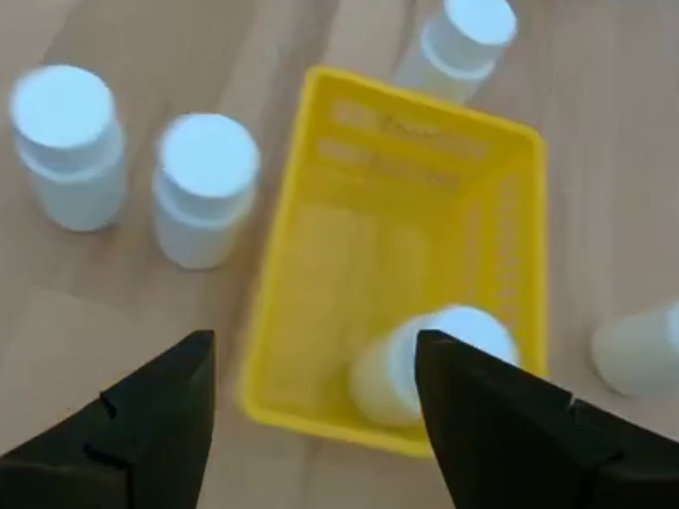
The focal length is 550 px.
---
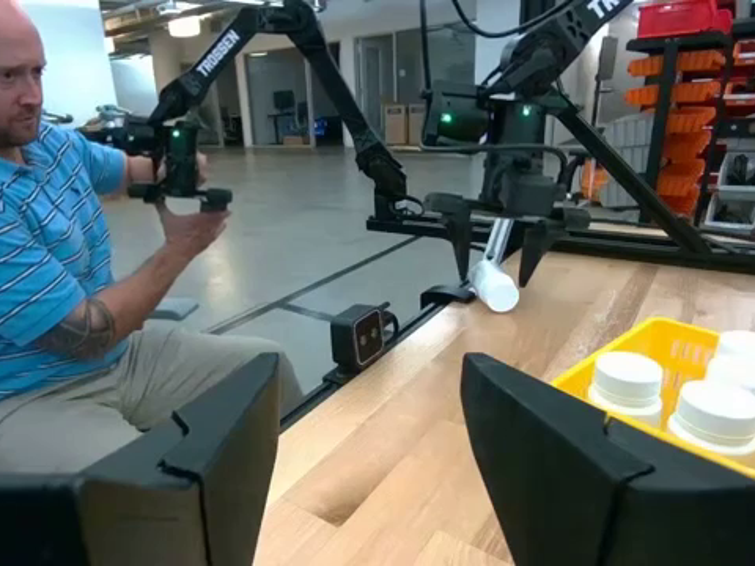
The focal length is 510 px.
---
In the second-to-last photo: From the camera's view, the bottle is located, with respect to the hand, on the left.
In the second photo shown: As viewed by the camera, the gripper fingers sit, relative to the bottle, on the left.
